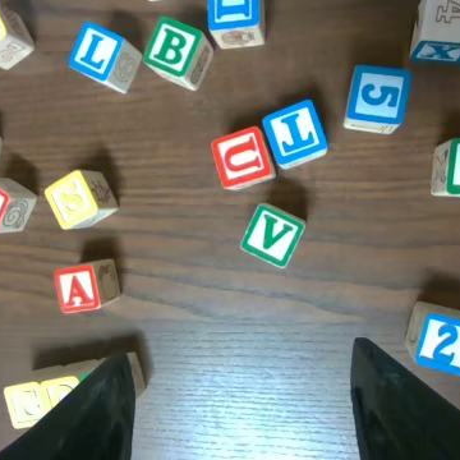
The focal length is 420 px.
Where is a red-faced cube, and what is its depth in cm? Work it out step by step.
Position in the image: (238, 148)
Endpoints: (233, 133), (250, 184)
Span in pixels = sqrt((250 - 233)**2 + (184 - 133)**2) = 54 px
Actual span ~ 3.2 cm
Distance from the camera = focal length * actual span / span in pixels = 420 * 3.2 / 54 = 24.9 cm
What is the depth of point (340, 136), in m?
0.261
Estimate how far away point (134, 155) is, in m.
0.290
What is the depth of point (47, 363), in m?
0.314
